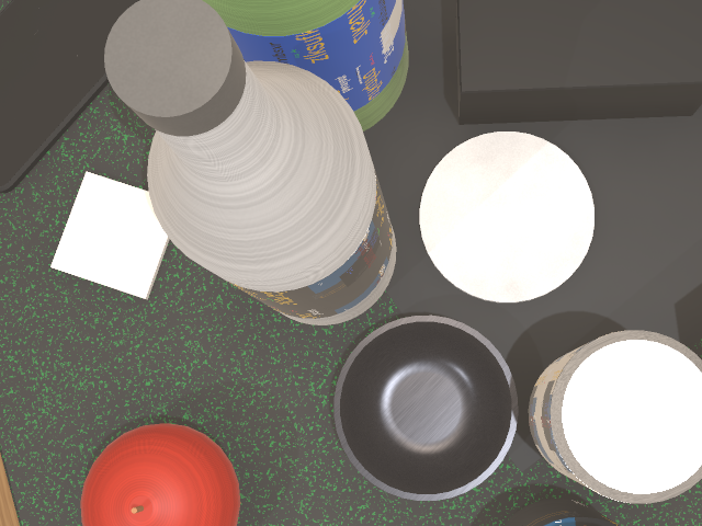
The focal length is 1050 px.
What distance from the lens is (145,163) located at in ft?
1.825

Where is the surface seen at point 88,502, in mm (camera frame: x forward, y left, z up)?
(476, 118, -108)

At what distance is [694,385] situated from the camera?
0.396 meters

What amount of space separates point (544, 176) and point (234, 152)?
28.1 centimetres

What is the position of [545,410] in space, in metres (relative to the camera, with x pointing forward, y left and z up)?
(0.422, -0.079, -0.060)

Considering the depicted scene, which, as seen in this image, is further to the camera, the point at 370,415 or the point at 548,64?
the point at 370,415

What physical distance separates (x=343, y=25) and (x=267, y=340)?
191 mm

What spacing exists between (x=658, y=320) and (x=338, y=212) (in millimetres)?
242

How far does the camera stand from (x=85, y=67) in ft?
1.830

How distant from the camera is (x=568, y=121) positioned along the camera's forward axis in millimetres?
538

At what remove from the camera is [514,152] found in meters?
0.535

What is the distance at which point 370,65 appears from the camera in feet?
1.521

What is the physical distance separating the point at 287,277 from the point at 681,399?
0.520 ft

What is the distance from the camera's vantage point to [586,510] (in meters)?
0.453

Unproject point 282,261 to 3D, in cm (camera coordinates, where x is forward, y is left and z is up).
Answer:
(34.4, 2.2, 0.1)

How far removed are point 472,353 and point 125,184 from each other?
200mm

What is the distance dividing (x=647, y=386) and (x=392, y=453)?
0.158 m

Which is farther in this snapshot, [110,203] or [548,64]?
[110,203]

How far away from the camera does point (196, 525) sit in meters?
0.467

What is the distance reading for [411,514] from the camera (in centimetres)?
51.8
